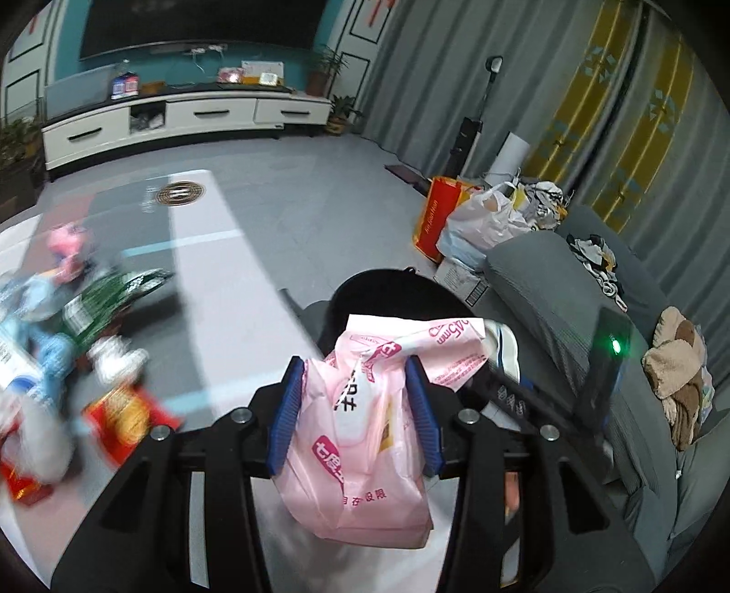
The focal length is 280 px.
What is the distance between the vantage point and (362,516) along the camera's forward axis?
0.262 ft

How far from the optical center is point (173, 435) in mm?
61

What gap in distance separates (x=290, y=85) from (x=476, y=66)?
4.598 feet

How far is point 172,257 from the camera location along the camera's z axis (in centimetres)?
28.6

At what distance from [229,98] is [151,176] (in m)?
0.702

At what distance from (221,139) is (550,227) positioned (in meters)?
1.979

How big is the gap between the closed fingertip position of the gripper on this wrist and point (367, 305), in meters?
0.254

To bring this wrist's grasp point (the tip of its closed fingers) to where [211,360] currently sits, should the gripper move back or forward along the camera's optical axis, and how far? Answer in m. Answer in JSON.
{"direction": "forward", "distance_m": 0.095}

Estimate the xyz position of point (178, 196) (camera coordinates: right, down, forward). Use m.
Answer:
(-0.280, -0.156, 0.366)

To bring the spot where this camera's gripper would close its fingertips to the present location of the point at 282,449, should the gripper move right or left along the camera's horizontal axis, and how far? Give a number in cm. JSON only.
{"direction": "left", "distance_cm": 2.1}

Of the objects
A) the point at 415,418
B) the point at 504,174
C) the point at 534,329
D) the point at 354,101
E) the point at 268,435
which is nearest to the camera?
the point at 268,435

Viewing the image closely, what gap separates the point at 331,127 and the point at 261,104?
75.3 cm

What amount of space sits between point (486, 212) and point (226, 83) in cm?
179.7

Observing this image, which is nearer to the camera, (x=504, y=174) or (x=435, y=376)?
(x=435, y=376)

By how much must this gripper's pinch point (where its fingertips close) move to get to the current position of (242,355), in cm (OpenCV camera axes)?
(-10.2, 2.2, 11.0)

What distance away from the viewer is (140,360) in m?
0.185

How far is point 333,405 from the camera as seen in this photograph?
0.330 ft

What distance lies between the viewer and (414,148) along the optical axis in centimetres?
207.2

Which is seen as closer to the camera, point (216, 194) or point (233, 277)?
point (233, 277)

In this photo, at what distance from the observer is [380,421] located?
96 millimetres

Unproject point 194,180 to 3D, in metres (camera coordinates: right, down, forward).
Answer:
(-0.281, -0.200, 0.407)

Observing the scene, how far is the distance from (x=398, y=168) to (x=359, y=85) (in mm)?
965

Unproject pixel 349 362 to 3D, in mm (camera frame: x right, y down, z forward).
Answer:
(-2, 28, 112)

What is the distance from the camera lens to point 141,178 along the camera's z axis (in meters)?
1.048

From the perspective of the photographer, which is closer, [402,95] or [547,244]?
[547,244]

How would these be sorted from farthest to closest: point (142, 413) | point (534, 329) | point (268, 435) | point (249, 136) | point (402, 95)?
point (402, 95) → point (249, 136) → point (534, 329) → point (142, 413) → point (268, 435)

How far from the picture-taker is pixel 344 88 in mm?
1976
